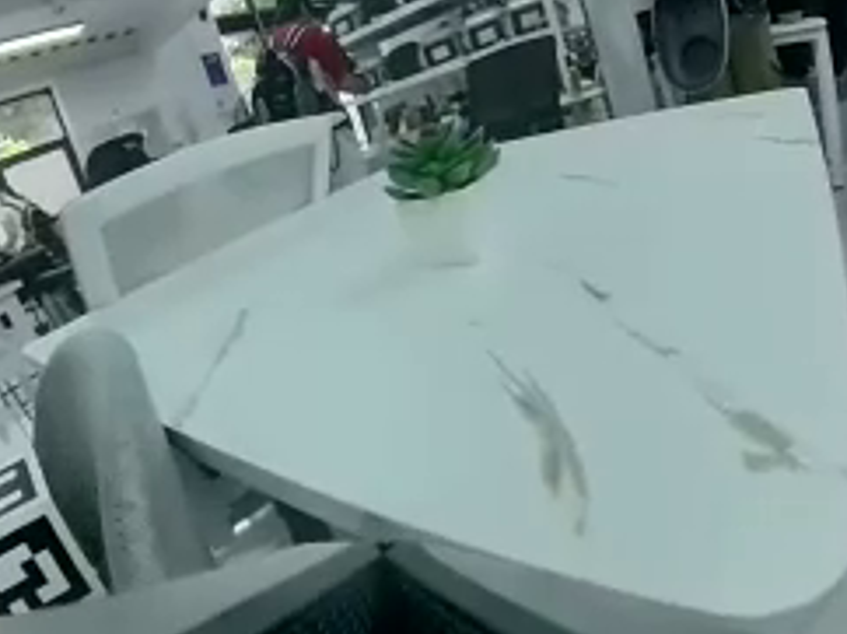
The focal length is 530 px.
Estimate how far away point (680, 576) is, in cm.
8.9
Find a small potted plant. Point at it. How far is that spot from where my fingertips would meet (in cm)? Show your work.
Where the fingertips would meet: at (358, 539), depth ≈ 10.7 cm
Small potted plant: at (439, 162), depth ≈ 29.7 cm
Forward = object depth - fingertip depth = 29.7 - 10.7 = 19.0 cm
Right of the fingertips ≈ 3.4 cm
Down from the fingertips ≈ -12.5 cm
Straight-line distance = sqrt(forward^2 + right^2 + down^2) = sqrt(19.0^2 + 3.4^2 + (-12.5)^2) = 23.0 cm
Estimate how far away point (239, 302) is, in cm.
41.1
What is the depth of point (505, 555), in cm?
11.1
